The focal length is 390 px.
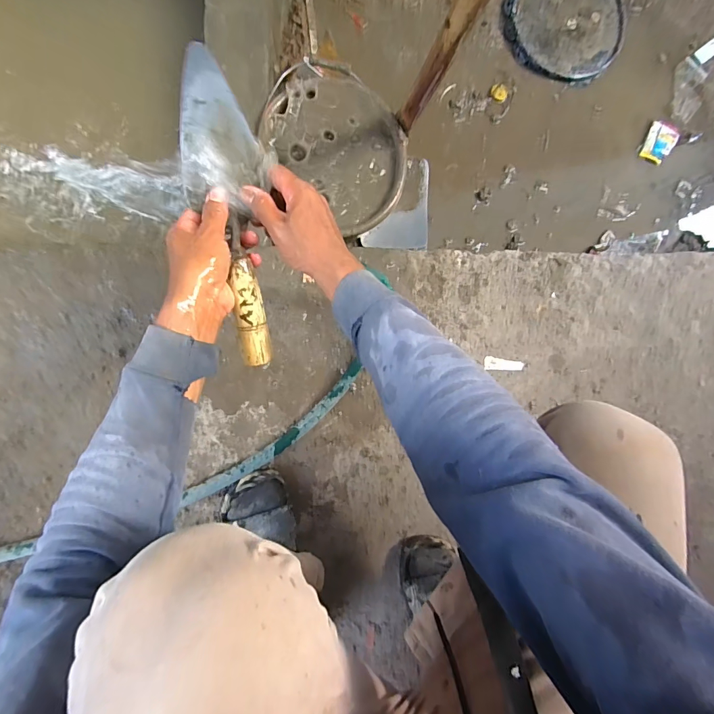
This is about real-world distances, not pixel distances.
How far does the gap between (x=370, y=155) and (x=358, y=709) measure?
0.758 metres

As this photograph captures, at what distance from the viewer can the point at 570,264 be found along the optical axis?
72.9cm

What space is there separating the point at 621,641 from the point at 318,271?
358 millimetres

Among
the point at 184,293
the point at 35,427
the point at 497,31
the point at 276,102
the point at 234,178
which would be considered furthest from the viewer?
the point at 497,31

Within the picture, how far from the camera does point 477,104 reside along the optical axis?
0.985m

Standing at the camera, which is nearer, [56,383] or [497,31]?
[56,383]

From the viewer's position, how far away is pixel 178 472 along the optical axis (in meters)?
0.368

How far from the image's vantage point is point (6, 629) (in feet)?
0.905

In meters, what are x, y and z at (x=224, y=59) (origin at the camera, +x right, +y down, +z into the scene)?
(-0.236, -0.529, 0.703)

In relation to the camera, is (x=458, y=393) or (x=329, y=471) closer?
(x=458, y=393)

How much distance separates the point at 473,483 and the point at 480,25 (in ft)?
3.906

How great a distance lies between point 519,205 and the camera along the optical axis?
38.96 inches

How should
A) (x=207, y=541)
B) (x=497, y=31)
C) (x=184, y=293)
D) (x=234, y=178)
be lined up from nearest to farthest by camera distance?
(x=207, y=541)
(x=184, y=293)
(x=234, y=178)
(x=497, y=31)

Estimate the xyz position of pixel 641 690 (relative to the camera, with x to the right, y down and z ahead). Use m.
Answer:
(0.130, 0.152, 0.179)

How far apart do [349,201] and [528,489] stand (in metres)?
0.590

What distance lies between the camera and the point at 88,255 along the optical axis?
628 millimetres

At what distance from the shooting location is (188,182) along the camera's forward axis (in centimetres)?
42.2

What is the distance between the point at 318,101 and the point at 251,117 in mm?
124

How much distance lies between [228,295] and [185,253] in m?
0.057

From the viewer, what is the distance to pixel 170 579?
19.4 cm

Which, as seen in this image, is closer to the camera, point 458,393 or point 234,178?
point 458,393

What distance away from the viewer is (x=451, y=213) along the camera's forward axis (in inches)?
37.79

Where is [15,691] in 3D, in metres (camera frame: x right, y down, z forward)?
(-0.195, 0.190, 0.225)
